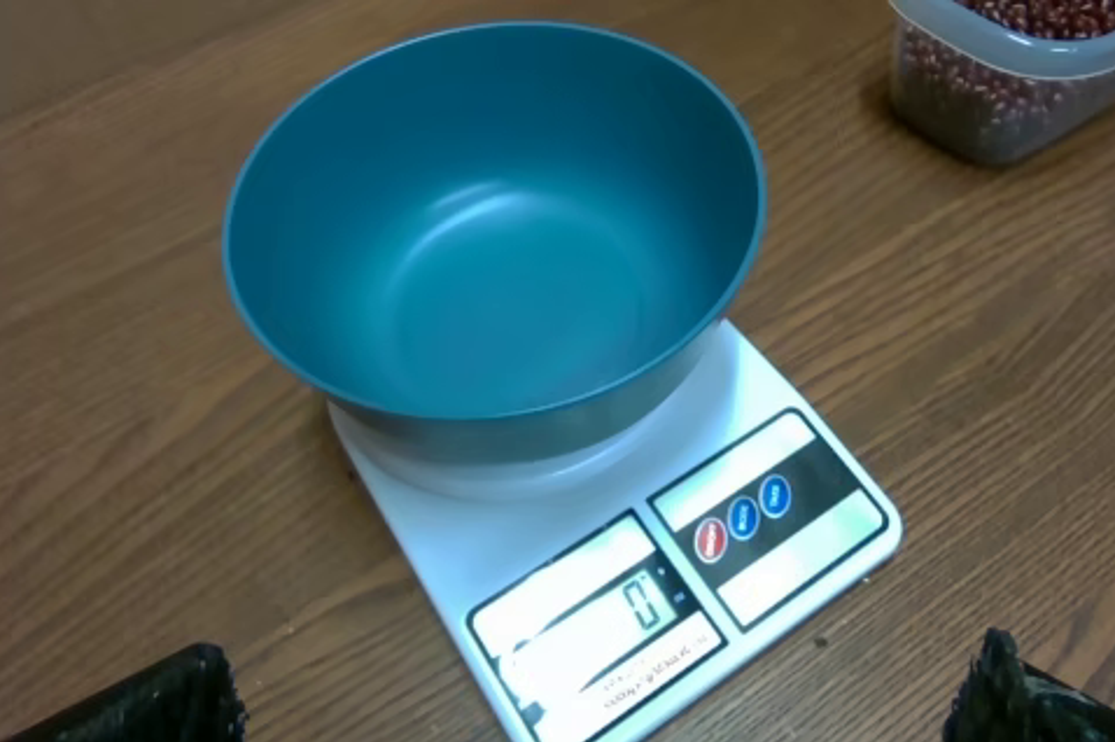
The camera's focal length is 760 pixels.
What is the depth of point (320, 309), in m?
0.266
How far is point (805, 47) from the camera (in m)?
0.432
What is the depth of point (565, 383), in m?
0.280
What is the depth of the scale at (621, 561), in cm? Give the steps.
Real size ≈ 15.2 cm
Edges: (435, 607), (799, 393)
Size in pixels = √((799 − 435)² + (607 − 393)²) = 422 px
Depth = focal length × real size ÷ size in pixels = 760 × 15.2 ÷ 422 = 27.4 cm
